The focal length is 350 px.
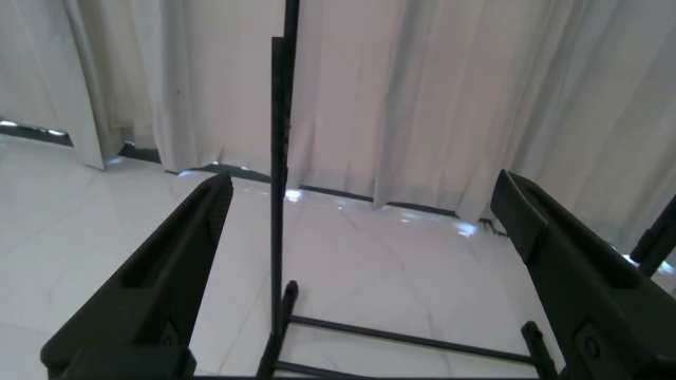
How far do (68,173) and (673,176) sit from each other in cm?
240.6

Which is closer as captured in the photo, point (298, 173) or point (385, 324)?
point (385, 324)

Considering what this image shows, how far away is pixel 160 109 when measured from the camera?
4.583 feet

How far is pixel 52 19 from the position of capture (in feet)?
4.069

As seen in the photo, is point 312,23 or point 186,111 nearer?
point 312,23

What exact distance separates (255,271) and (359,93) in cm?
77.6

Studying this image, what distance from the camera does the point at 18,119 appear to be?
163.0 centimetres

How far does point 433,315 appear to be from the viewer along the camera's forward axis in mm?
1033

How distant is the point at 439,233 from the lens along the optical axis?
1408mm

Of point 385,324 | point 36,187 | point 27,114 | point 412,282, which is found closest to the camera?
point 385,324

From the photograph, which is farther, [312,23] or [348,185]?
[348,185]

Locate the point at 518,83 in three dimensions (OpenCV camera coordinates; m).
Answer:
(0.647, -0.384, 1.214)

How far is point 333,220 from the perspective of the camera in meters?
1.406

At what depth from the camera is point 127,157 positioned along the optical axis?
1.624m

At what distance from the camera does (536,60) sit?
1168 millimetres

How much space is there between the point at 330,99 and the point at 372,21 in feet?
1.075

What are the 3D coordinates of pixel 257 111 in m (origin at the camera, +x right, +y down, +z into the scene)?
(-0.336, -0.341, 1.455)

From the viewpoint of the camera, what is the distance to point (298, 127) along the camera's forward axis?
1.440m

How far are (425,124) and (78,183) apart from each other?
144.1 centimetres

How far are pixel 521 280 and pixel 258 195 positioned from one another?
1078mm

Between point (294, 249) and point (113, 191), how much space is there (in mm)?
801

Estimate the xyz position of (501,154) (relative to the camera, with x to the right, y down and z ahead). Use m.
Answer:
(0.641, -0.144, 1.330)

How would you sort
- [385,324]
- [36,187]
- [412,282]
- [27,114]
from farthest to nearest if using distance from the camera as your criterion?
[27,114]
[36,187]
[412,282]
[385,324]
